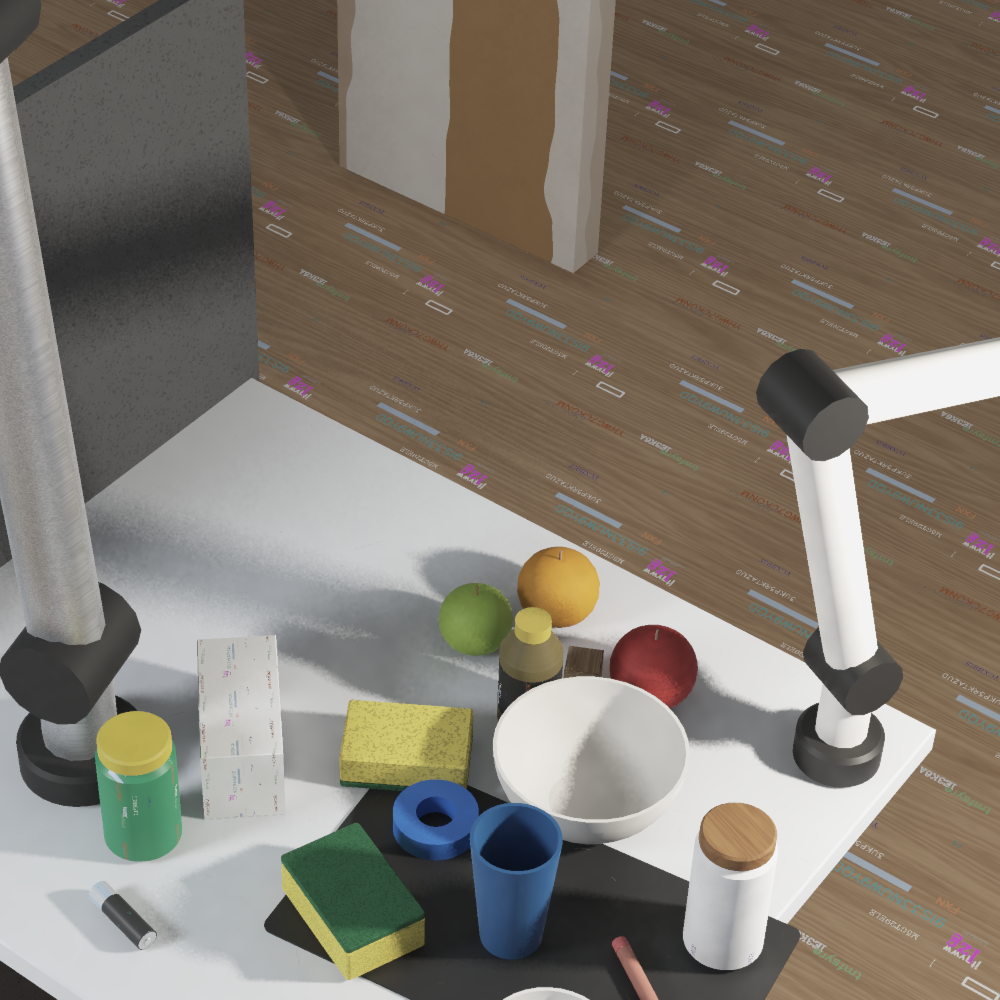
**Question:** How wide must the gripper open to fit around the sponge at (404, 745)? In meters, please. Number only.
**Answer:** 0.07

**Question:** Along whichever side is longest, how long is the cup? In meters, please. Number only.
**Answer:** 0.12

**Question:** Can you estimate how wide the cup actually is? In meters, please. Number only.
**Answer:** 0.06

